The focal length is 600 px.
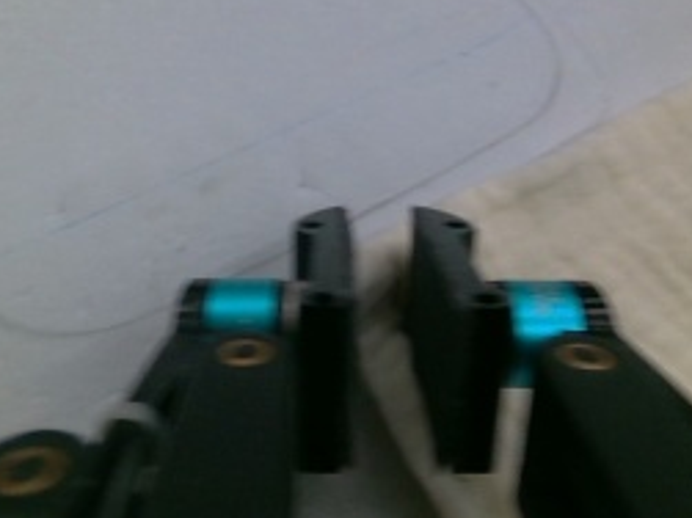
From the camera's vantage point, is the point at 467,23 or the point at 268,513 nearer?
the point at 268,513

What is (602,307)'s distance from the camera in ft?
0.253

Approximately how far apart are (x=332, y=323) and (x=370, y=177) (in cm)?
5.9

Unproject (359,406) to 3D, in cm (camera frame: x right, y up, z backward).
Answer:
(0.2, -2.3, -9.3)

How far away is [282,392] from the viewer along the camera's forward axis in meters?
0.062

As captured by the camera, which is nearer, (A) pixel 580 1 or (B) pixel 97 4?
(B) pixel 97 4

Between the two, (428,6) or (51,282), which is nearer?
(51,282)

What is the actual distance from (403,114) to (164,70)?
5.5cm

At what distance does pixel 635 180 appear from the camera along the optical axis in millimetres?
136

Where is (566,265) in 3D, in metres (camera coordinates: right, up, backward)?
(0.044, -0.001, -0.123)

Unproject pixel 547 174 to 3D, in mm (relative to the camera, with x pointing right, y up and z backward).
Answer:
(44, 19, -133)

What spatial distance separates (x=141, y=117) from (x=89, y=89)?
14 mm

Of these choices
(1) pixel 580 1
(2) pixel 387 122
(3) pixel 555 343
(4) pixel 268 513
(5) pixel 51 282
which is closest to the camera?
(4) pixel 268 513

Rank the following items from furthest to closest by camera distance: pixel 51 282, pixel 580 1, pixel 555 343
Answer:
pixel 580 1 > pixel 51 282 > pixel 555 343

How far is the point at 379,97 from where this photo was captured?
135 millimetres

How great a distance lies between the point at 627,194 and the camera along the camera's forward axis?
0.134 m

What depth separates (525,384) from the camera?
0.076m

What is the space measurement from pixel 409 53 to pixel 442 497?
0.323 ft

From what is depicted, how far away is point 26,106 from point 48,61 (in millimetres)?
13

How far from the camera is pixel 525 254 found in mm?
119

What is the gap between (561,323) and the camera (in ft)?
0.248

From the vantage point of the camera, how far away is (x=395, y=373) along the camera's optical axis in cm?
9.4

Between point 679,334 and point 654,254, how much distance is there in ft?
0.057
